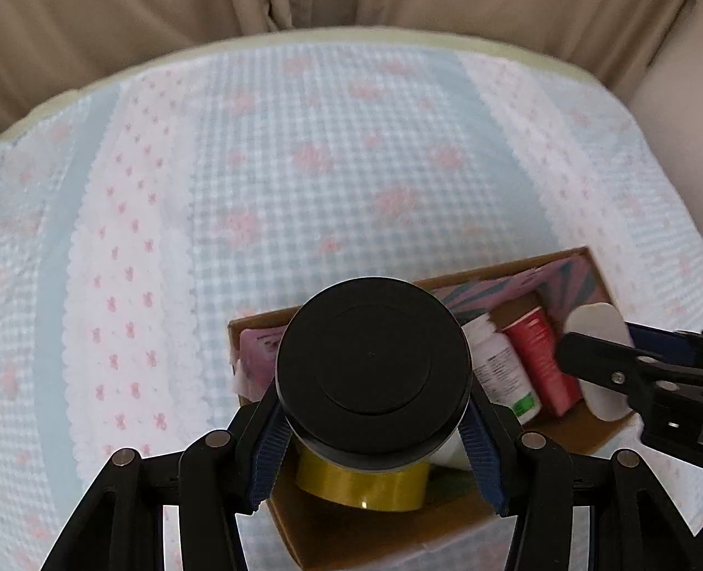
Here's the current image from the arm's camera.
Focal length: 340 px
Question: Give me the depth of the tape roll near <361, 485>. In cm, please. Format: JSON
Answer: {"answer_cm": 19}

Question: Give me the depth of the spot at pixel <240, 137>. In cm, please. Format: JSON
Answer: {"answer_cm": 40}

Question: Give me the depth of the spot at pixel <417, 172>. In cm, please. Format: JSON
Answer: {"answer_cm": 38}

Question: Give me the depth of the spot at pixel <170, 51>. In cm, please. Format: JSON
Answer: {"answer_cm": 46}

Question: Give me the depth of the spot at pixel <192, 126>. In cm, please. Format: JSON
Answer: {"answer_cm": 41}

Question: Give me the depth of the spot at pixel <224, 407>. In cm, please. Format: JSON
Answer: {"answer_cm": 28}

